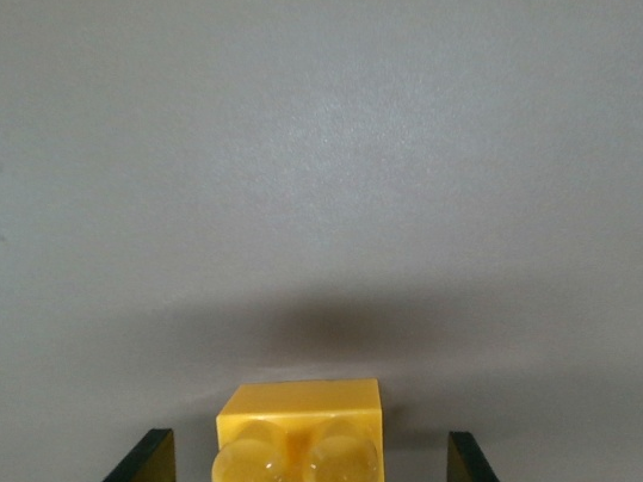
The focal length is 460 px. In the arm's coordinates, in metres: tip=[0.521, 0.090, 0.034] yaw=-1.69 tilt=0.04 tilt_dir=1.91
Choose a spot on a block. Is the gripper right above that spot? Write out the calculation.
Block: pixel (301, 459)
Where the gripper would land: (313, 441)
Offset right in the picture ≈ -0.004 m
Offset up in the picture ≈ -0.006 m
Picture right, in the arm's axes = (cos(yaw), sin(yaw)) = (cos(-1.69), sin(-1.69)) = (-0.119, -0.993)
Picture up, in the arm's axes = (-sin(yaw), cos(yaw)) = (0.993, -0.119)
Move = offset right × picture right + offset up × picture up = -0.004 × (-0.119, -0.993) + (-0.006) × (0.993, -0.119) = (-0.005, 0.005) m
Goal = tip + move = (0.521, 0.090) + (-0.005, 0.005) = (0.516, 0.095) m
Length of the move = √((-0.005)² + 0.005²) = 0.007 m
Lined up (within 0.02 m)? 0.007 < 0.02, so yes
